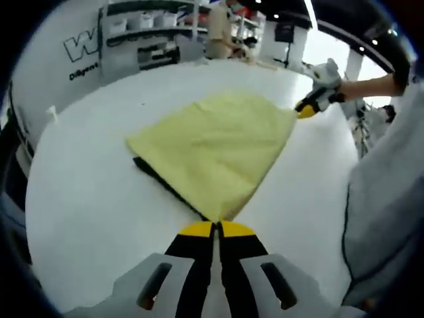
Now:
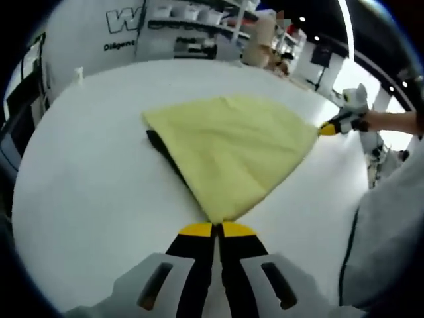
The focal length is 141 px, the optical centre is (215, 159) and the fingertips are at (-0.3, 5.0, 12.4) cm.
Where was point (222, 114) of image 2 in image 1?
[198, 120]
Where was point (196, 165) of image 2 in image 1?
[185, 178]
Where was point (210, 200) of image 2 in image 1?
[205, 205]
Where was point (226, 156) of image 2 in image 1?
[211, 162]
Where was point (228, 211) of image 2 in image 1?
[224, 210]
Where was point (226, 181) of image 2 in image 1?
[215, 186]
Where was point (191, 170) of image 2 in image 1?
[182, 185]
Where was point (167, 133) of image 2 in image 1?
[152, 155]
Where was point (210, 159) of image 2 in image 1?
[196, 169]
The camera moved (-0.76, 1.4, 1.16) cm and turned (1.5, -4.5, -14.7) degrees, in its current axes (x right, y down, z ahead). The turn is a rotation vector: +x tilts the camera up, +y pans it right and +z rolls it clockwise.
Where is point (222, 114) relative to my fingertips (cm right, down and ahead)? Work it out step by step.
In image 1: (198, 120)
Lens distortion: small
With the camera's turn undone = (198, 120) rotated by (-1.5, 4.5, 14.7) degrees = (219, 122)
Disparity in y = 122 - 114 = 8 px, too small to triangulate
Depth by eye ≈ 26.0 cm
Right of the camera ≈ 1.5 cm
Down from the camera ≈ -8.6 cm
Offset = (right, down, depth) - fingertips = (1.5, -8.6, 26.0) - (-0.3, 5.0, 12.4) = (1.8, -13.6, 13.6) cm
Between the fingers? no
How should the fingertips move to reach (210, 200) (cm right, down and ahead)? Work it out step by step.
In image 1: (205, 205)
Lens distortion: small
With the camera's turn undone = (205, 205) rotated by (-1.5, 4.5, 14.7) degrees = (204, 206)
Disparity in x = 204 - 210 = -6 px, too small to triangulate
Depth by eye ≈ 13.5 cm
Right of the camera = (x - centre x) · depth / focal length = (210 - 215) · 13.5 / 141 = -0.5 cm
Down from the camera = (y - centre y) · depth / focal length = (200 - 159) · 13.5 / 141 = 3.9 cm
Offset = (right, down, depth) - fingertips = (-0.5, 3.9, 13.5) - (-0.3, 5.0, 12.4) = (-0.2, -1.1, 1.1) cm
Between the fingers? maybe
